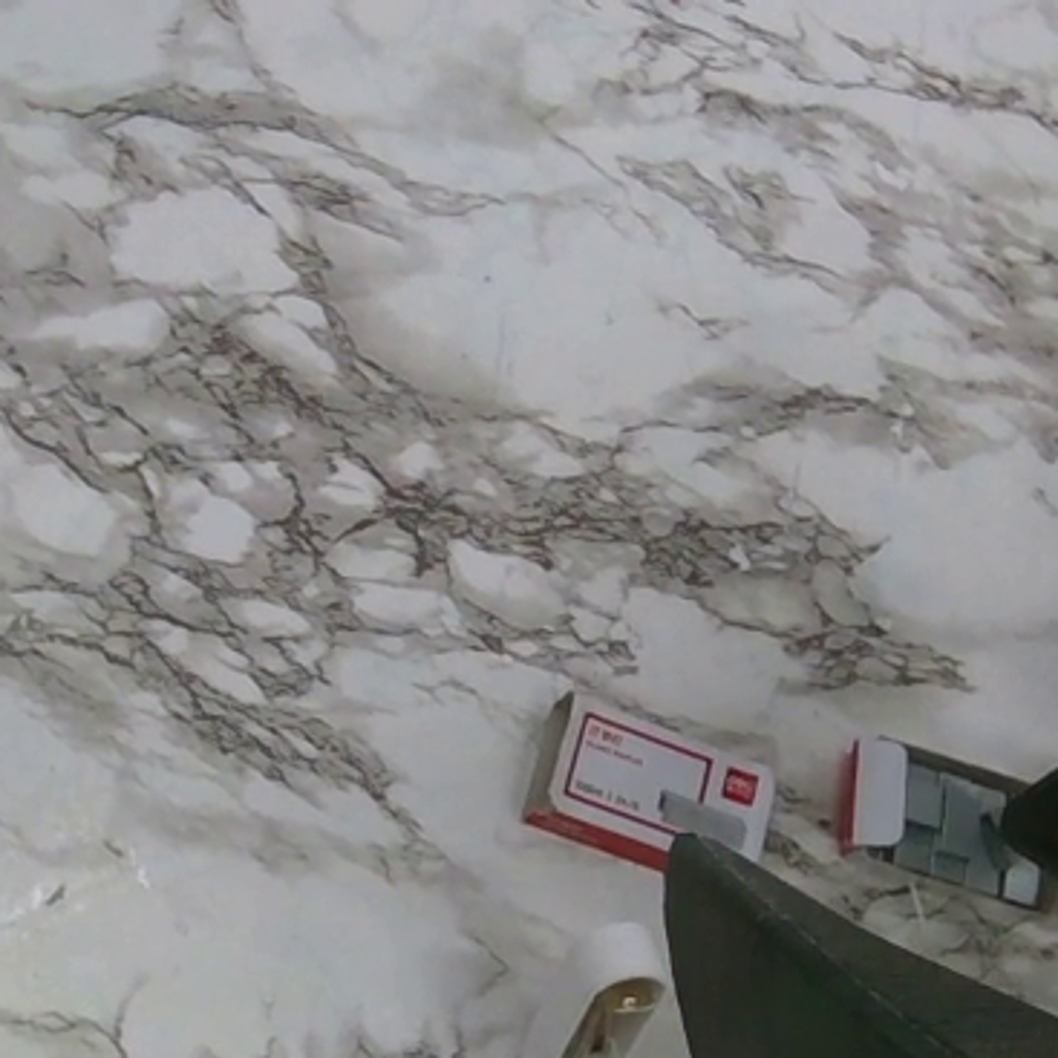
(1) What depth would a depth sensor at the camera report for the box at (632, 785) (centimetres)?
Solution: 36.4 centimetres.
(2) I'd like the real length of the box at (632, 785), please. I need it in centimetres.
Solution: 7.2 centimetres.
(3) Is the box at (632, 785)'s width under 2 centimetres? Return a boolean.
Solution: False
